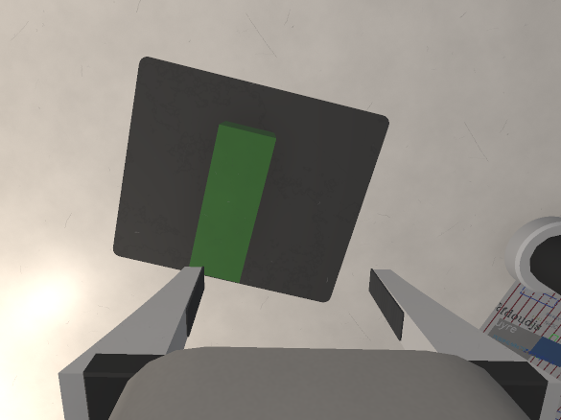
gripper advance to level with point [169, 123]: 263 millimeters
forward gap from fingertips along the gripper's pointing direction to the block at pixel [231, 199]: 207 millimeters
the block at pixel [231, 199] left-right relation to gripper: Left
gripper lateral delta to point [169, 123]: Left 111 millimeters
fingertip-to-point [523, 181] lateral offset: Right 286 millimeters
